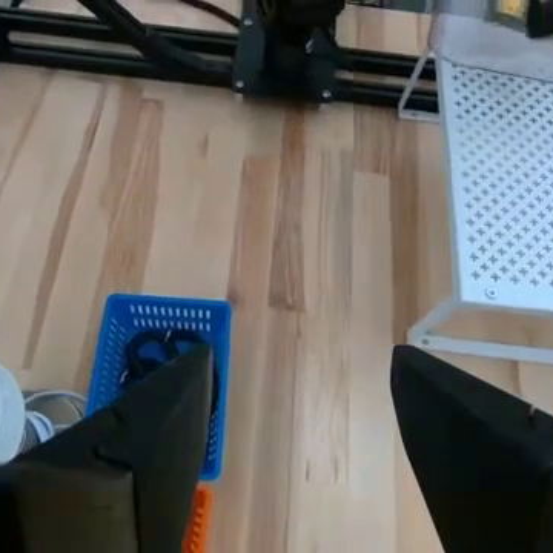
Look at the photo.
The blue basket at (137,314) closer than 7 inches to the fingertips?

No

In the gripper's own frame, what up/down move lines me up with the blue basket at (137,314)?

Down: 5.5 inches

